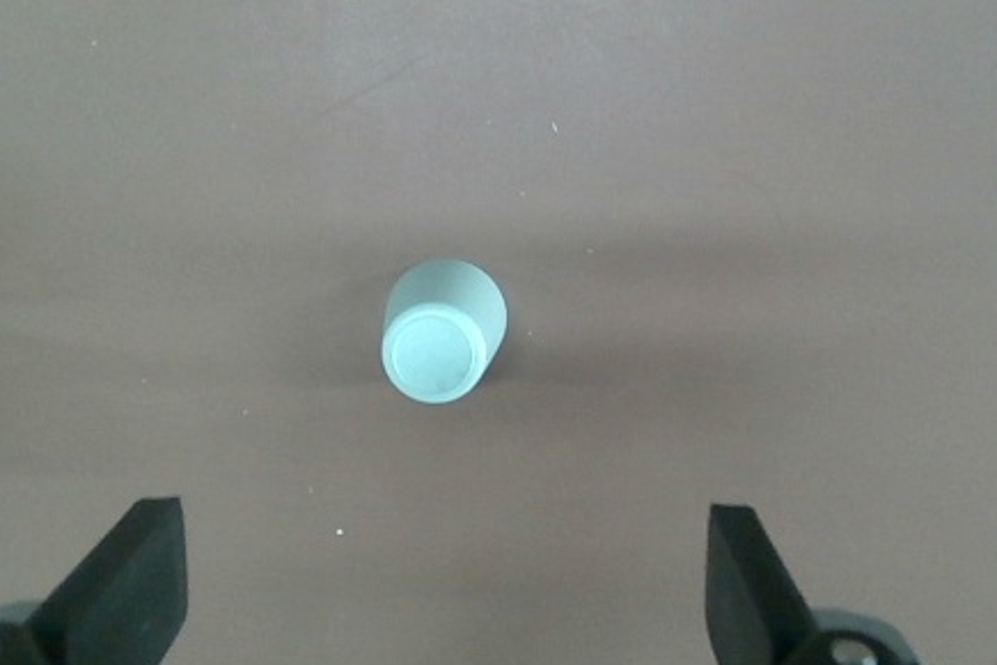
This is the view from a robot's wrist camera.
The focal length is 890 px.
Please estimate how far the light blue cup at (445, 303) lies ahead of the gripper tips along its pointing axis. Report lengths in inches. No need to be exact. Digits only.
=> 12
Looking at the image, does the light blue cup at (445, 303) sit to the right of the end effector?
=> No.
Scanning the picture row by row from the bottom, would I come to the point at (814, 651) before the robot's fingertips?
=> Yes.
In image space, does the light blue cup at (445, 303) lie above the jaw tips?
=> Yes.
